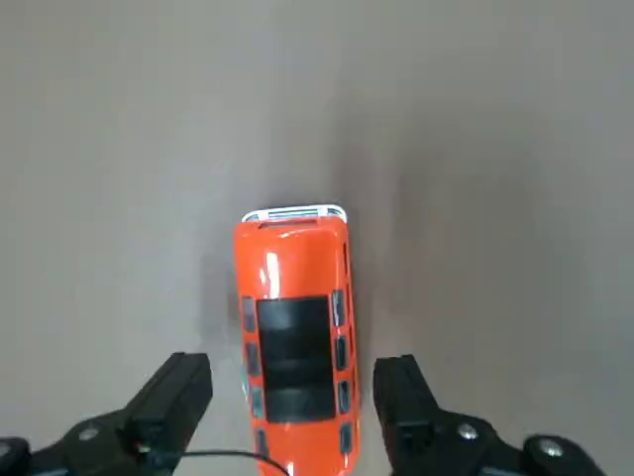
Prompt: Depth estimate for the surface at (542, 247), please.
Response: 7.7 inches

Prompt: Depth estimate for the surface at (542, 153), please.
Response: 7.6 inches

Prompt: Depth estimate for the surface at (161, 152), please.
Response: 7.6 inches

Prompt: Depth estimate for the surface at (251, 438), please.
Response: 8.1 inches

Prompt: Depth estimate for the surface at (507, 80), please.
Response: 7.4 inches

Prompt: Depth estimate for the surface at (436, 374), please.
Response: 8.0 inches

